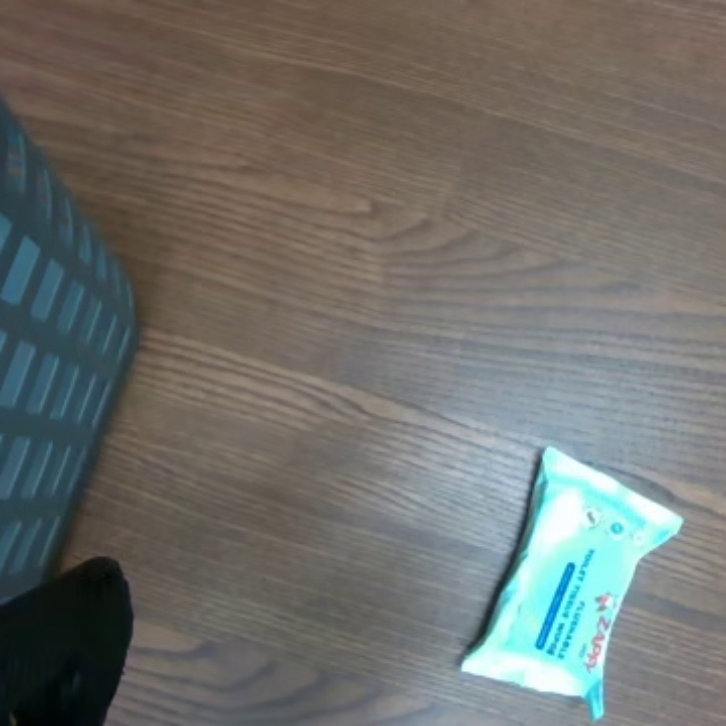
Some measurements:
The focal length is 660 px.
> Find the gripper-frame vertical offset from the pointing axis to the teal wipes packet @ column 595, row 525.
down 17.4cm
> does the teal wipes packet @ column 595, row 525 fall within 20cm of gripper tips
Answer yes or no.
no
